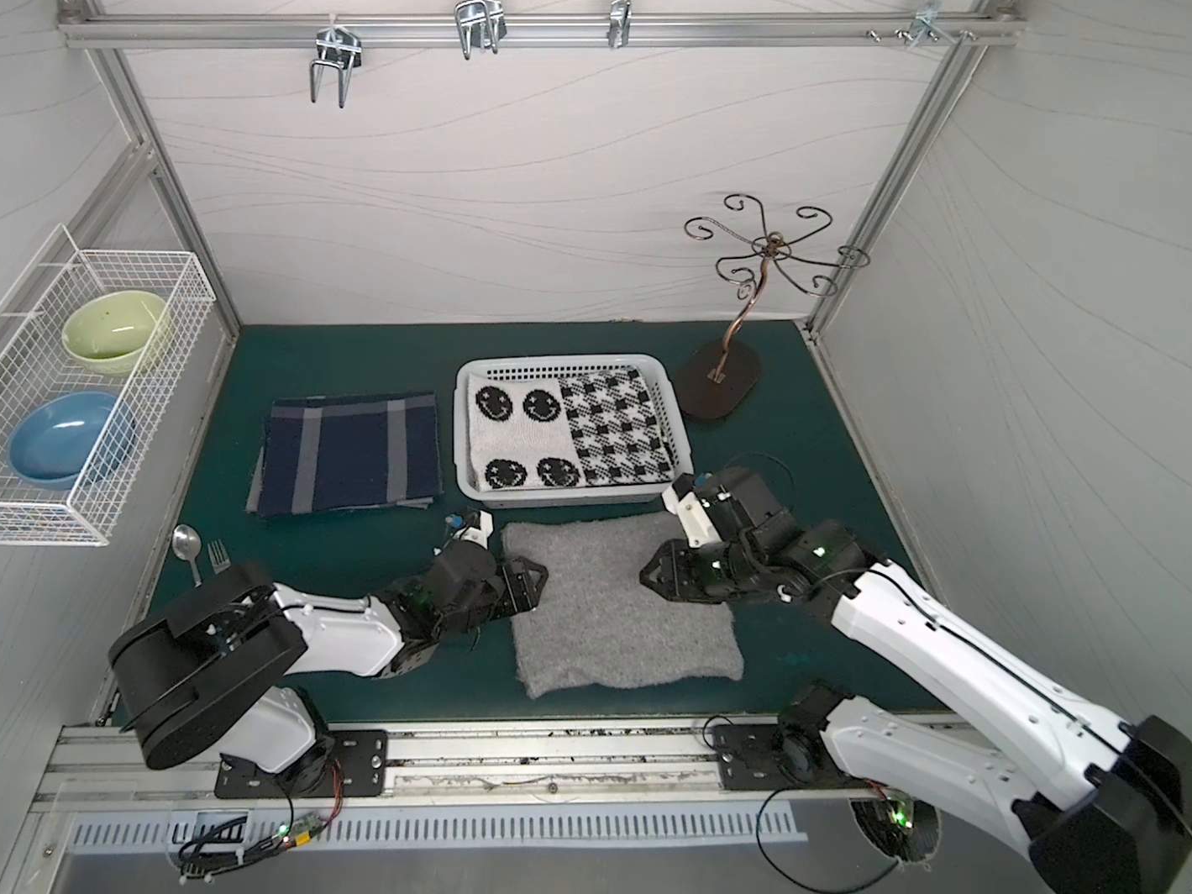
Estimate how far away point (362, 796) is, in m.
0.725
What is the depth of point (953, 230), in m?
0.906
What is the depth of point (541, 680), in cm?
77.1
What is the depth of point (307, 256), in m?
1.136
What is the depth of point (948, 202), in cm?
91.8
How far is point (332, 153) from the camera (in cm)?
97.9
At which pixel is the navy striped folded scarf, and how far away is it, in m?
(317, 453), 1.013 m
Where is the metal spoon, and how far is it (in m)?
(186, 540), 0.919 m
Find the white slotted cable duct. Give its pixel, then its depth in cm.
(670, 820), 71.6 cm
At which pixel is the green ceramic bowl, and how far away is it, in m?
(109, 333), 0.746 m
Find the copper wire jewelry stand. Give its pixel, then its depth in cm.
(716, 380), 112.4 cm
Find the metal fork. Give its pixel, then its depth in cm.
(218, 557), 91.9 cm
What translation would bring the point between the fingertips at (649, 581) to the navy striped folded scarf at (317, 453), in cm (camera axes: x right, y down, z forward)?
-49.3, -13.5, 23.3
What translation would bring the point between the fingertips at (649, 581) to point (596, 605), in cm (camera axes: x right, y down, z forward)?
-5.9, 5.2, 6.0
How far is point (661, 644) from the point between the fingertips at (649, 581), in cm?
10.0
